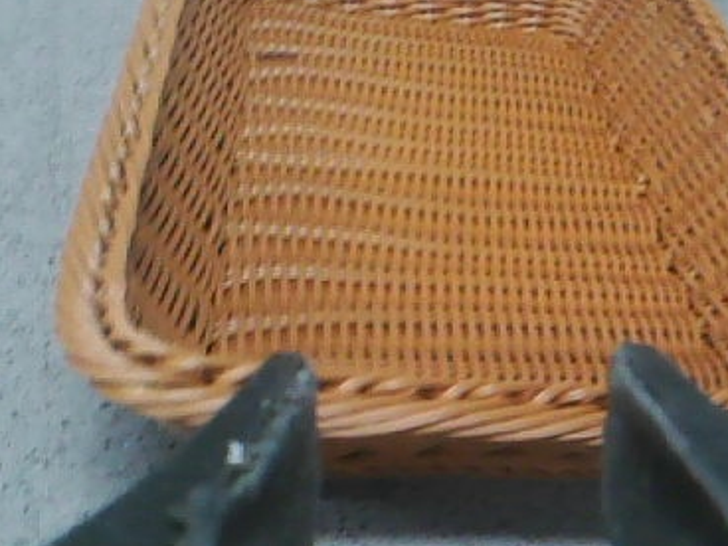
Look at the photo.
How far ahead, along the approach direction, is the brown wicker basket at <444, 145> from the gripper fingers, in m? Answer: 0.299 meters.
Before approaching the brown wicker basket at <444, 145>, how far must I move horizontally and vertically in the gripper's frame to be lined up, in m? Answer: Left: 0.002 meters, then down: 0.058 meters.
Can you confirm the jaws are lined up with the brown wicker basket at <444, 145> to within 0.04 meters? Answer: No.
